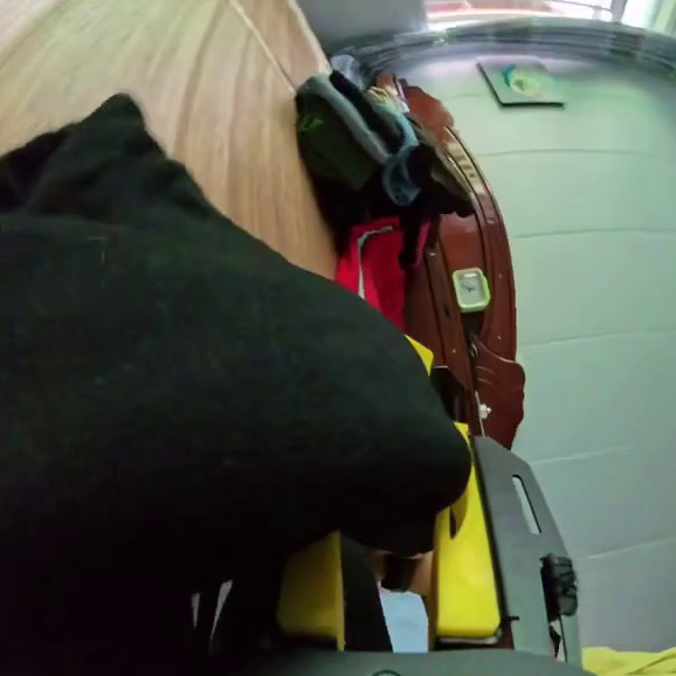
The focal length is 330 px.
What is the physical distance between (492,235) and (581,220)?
1.843ft

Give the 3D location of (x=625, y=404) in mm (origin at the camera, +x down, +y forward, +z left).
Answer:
(233, 1222, -1409)

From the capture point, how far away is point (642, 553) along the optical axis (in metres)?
0.983

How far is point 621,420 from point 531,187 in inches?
53.30

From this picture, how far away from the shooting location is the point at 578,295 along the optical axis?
142.3cm

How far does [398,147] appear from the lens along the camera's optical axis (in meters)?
0.893

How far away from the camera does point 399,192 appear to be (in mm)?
1008

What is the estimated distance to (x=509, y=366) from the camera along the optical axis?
1.373 m

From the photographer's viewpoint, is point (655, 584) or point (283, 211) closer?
point (283, 211)

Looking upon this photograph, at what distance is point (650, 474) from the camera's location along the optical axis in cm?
108.3

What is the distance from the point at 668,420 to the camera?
1.110 m

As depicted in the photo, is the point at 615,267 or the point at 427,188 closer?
the point at 427,188

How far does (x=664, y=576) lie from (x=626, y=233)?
1972mm

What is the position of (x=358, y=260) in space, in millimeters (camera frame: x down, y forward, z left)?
(-235, 1006, -57)

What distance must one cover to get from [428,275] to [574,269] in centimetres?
81.6

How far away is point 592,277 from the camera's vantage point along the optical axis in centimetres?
141.5

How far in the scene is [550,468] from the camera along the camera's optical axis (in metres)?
1.286

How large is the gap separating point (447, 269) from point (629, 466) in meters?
1.341

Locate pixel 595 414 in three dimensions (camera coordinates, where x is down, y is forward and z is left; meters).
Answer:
(0.300, 1.265, -1.247)

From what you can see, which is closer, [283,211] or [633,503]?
[283,211]

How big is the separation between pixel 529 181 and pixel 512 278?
67.2 centimetres
